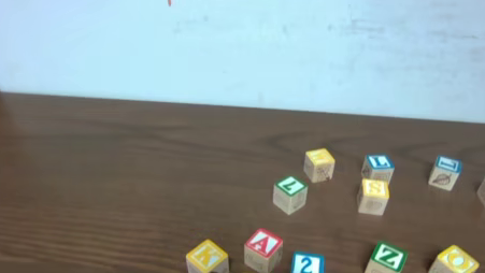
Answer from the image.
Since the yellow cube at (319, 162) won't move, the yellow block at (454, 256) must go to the left in the image to meet it.
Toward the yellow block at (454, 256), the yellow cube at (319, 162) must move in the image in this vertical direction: down.
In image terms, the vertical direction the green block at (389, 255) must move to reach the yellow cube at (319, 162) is up.
